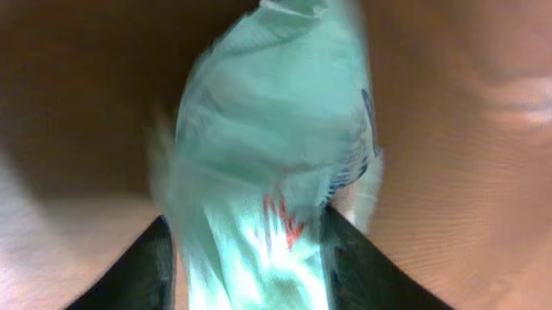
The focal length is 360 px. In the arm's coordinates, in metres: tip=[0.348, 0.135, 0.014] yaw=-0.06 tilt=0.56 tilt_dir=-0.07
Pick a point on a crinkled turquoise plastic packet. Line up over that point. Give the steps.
Crinkled turquoise plastic packet: pixel (269, 147)
Spot straight below the gripper: (237, 243)
Offset right in the picture ~ 0.012 m
Offset up in the picture ~ 0.025 m
Picture right, in the arm's axes = (cos(yaw), sin(yaw)) = (cos(-0.06), sin(-0.06)) = (0.998, -0.060)
Picture up, in the arm's axes = (-sin(yaw), cos(yaw)) = (0.060, 0.998)
Move = offset right * picture right + offset up * picture up = 0.012 * (0.998, -0.060) + 0.025 * (0.060, 0.998) = (0.013, 0.024) m
Target = tip + move = (0.348, 0.135) + (0.013, 0.024) = (0.361, 0.159) m
Distance to move = sqrt(0.013**2 + 0.024**2) = 0.027 m
Lined up to begin with (within 0.02 m)? 0.027 >= 0.02, so no
